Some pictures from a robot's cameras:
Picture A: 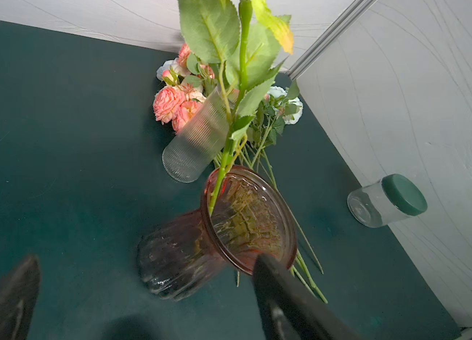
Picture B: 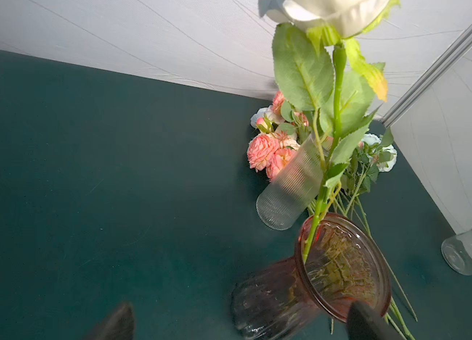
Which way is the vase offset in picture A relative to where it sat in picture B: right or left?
Left
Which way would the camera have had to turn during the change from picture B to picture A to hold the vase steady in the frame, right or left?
Left
